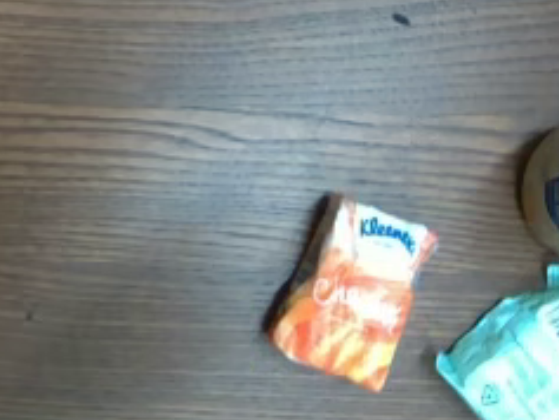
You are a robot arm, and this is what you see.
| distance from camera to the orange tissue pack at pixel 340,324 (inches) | 12.9 |
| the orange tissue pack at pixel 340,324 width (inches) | 1.9 |
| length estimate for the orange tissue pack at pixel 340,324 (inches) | 2.8 |
